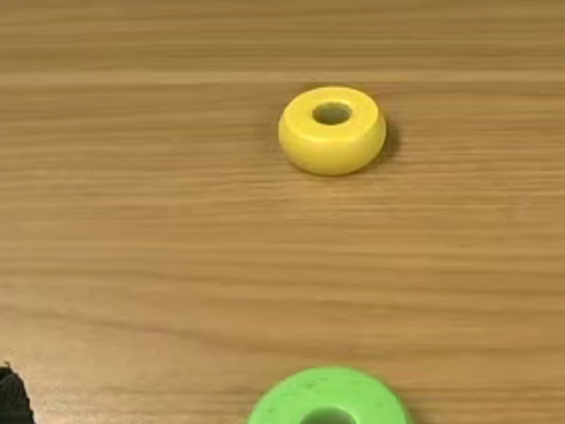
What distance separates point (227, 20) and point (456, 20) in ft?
0.451

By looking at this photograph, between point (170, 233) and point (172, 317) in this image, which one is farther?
point (170, 233)

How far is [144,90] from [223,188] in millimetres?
95

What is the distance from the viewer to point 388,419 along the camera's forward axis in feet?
0.773

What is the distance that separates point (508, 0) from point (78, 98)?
25.9 cm

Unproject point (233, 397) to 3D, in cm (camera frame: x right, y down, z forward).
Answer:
(-1.5, 6.2, 27.2)

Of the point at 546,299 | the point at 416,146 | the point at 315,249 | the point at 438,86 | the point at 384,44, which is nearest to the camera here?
the point at 546,299

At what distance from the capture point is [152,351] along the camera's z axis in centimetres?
29.0

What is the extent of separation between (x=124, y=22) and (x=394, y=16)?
0.162 metres

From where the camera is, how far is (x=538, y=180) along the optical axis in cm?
33.7

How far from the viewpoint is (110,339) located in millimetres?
296

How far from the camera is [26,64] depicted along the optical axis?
17.44 inches

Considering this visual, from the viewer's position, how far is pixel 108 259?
325 millimetres

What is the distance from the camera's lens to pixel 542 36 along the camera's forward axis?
16.82 inches

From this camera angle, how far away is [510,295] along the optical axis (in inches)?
11.44

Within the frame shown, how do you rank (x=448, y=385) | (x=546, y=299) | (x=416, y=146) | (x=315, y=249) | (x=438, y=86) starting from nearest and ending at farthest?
(x=448, y=385)
(x=546, y=299)
(x=315, y=249)
(x=416, y=146)
(x=438, y=86)

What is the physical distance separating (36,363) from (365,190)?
0.145 meters

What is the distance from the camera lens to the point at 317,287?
11.97 inches

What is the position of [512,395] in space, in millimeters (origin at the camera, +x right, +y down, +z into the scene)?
(78, 62, 260)

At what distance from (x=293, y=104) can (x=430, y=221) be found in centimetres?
8.7

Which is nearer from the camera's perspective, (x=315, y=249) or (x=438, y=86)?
(x=315, y=249)

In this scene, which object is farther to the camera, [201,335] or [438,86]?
[438,86]

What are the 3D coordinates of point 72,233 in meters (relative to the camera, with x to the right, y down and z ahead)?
(-0.085, 0.008, 0.339)
